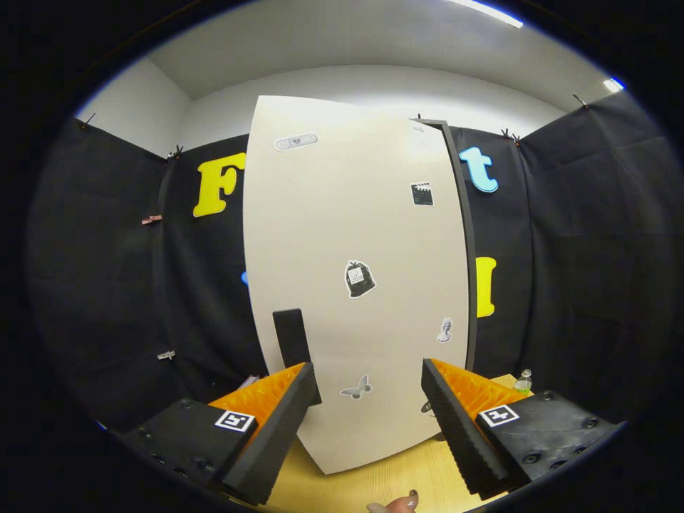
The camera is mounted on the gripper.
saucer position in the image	Not in the image.
measured depth of the small bottle	44.1 centimetres.
